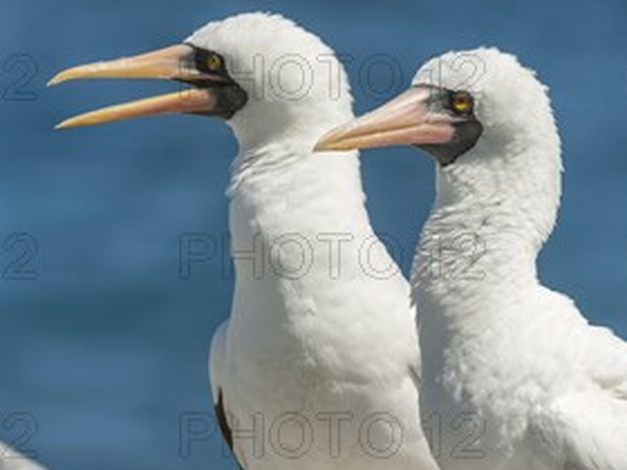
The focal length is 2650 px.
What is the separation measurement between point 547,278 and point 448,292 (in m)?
16.7

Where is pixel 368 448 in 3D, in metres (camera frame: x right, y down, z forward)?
(0.22, 0.86, 10.59)

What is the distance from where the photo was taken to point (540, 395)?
9107 millimetres

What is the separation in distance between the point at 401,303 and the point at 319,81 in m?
1.00

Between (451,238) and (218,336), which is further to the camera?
(218,336)

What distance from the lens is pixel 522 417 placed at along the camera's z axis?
9.08 m

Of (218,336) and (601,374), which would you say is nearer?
(601,374)

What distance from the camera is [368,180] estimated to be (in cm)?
2742

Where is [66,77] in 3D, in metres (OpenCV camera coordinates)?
(-1.02, -0.65, 10.97)

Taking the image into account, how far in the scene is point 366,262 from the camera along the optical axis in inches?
419

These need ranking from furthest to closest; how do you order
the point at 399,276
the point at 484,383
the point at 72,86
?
the point at 72,86, the point at 399,276, the point at 484,383

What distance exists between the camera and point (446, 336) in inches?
366

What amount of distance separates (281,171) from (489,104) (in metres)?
1.57

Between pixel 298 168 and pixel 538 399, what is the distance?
6.77 ft

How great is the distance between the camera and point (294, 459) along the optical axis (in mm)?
10626

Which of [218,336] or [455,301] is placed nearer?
[455,301]

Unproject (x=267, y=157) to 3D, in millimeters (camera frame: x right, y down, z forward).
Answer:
(-188, -317, 10902)

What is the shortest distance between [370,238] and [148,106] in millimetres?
1100

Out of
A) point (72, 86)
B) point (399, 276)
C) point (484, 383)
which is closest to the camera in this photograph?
point (484, 383)

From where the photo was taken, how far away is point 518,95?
9462 millimetres

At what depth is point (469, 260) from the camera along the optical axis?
936cm

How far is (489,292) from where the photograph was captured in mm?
9304

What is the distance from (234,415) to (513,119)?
81.6 inches
